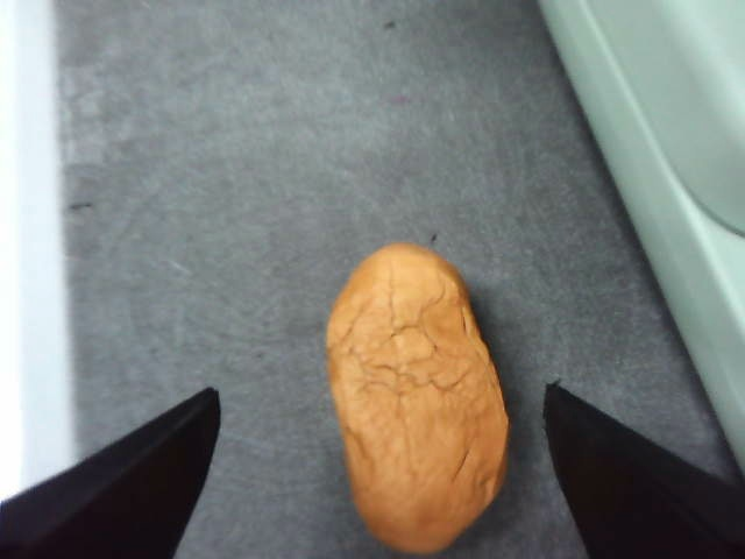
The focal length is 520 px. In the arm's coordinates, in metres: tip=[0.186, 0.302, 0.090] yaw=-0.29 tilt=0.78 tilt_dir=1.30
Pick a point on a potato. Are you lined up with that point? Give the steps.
Potato: pixel (417, 396)
Going straight down, the gripper lands at: (386, 418)
Error right in the picture ≈ 0.009 m
Error up in the picture ≈ 0.006 m
Picture right, in the arm's axes = (cos(yaw), sin(yaw)) = (cos(-0.29), sin(-0.29)) = (0.958, -0.286)
Picture up, in the arm's axes = (-sin(yaw), cos(yaw)) = (0.286, 0.958)
Move = error right * picture right + error up * picture up = 0.009 * (0.958, -0.286) + 0.006 * (0.286, 0.958) = (0.010, 0.003) m
New position = tip + move = (0.186, 0.302) + (0.010, 0.003) = (0.196, 0.305) m
Distance to move = sqrt(0.010^2 + 0.003^2) = 0.010 m
Lined up (within 0.02 m)? 0.010 < 0.02, so yes
